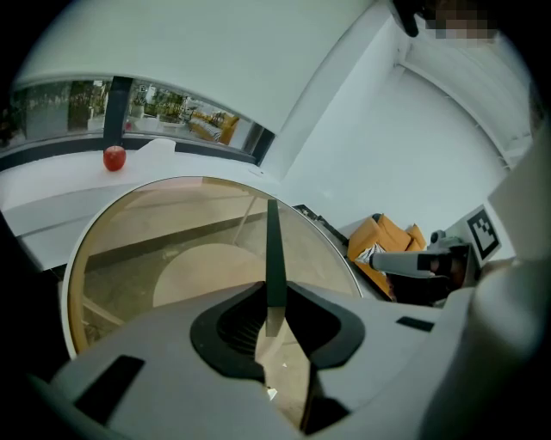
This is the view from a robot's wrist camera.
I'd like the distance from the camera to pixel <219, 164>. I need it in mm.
627

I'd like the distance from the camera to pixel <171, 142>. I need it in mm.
330

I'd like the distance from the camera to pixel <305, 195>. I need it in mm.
1512

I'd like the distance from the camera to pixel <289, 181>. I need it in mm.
996

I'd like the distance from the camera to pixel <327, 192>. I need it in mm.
1610

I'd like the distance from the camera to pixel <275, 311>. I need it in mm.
93

